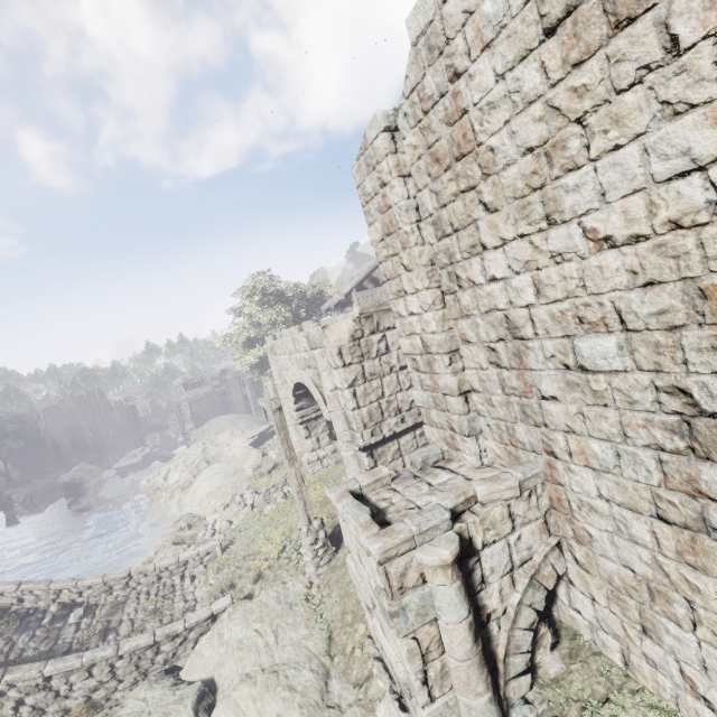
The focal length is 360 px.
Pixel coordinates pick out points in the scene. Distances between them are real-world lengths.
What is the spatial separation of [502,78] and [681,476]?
450 centimetres

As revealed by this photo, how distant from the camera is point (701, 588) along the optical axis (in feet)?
11.9

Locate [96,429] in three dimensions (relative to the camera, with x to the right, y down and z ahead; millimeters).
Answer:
(-55730, 15156, 76375)

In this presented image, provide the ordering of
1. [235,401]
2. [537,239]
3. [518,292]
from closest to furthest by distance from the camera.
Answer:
[537,239] < [518,292] < [235,401]

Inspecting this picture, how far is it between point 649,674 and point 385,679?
11.9 ft

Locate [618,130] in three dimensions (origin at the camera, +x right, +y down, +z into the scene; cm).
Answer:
(227, -199, 312)

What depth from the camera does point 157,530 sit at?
21.6m

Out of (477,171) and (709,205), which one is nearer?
(709,205)

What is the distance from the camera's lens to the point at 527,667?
498 centimetres

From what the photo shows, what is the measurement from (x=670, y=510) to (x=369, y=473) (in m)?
4.02

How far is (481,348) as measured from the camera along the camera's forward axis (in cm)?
545

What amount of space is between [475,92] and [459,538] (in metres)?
5.38

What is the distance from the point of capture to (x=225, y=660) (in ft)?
26.9

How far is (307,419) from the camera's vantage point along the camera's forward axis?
15117 millimetres

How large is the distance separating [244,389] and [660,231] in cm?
5290

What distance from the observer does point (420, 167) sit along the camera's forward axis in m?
5.45

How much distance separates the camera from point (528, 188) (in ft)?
13.2

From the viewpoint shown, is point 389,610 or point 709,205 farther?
point 389,610

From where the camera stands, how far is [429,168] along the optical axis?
5.28m

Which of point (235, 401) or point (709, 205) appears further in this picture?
point (235, 401)

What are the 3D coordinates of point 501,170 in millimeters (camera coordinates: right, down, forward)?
(1695, -2227, 4254)

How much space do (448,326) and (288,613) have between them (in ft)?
26.8

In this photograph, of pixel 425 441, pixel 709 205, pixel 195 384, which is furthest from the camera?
pixel 195 384
